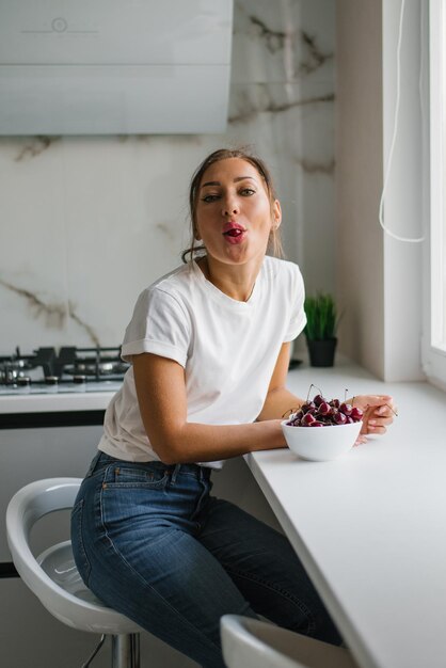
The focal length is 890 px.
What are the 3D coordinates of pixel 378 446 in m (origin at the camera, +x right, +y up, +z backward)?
(0.26, -0.19, -1.49)

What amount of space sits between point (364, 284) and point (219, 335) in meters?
0.87

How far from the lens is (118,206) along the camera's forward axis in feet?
8.31

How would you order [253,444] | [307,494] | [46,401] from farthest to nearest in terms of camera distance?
[46,401] > [253,444] > [307,494]

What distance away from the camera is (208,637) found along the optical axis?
1.25m

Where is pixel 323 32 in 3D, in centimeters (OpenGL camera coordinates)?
(29, 86, -254)

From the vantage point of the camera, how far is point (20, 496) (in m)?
1.49

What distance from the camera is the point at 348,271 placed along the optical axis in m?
2.46

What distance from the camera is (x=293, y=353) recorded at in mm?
2619

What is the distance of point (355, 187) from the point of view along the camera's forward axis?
92.5 inches

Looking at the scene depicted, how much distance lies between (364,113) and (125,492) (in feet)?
4.06

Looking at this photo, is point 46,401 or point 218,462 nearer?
point 218,462

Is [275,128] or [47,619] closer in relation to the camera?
[47,619]

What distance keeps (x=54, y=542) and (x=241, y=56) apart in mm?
1429

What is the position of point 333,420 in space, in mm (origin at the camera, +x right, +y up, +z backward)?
(174, -137, -1402)

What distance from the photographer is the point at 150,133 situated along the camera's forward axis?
2479 millimetres

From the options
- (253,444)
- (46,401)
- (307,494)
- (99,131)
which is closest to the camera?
(307,494)

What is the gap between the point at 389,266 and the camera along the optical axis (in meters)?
2.09

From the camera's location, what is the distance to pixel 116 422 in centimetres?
156

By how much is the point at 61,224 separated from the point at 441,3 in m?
1.18

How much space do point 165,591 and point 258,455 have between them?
292 millimetres

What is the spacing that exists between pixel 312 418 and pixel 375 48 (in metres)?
1.09

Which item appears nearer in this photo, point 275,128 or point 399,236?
point 399,236
